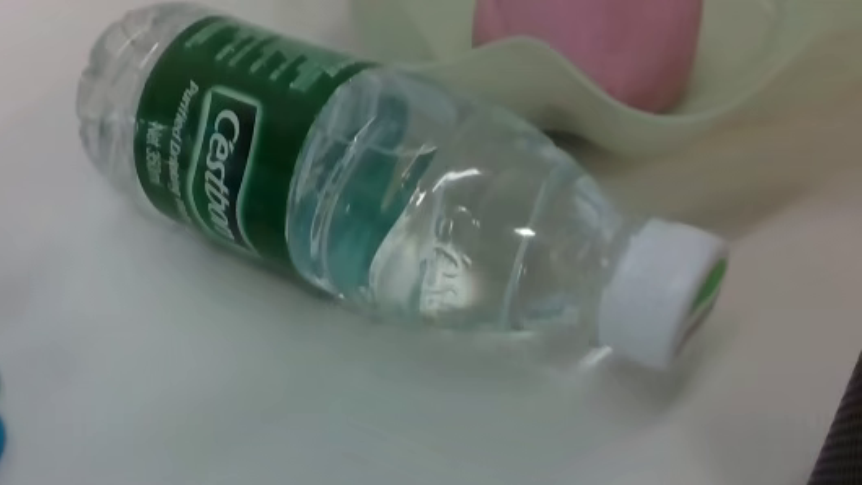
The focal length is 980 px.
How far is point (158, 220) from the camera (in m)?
0.310
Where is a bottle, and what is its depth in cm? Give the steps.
Position in the image: (409, 196)
Endpoints: (354, 305), (438, 86)
Size in the image = sqrt((438 - 354)**2 + (305 - 86)**2) = 235 px
Actual size ~ 5.7 cm
Depth = focal length * actual size / size in the image = 980 * 5.7 / 235 = 23.8 cm
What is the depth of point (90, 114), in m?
0.277
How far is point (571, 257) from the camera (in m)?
0.224
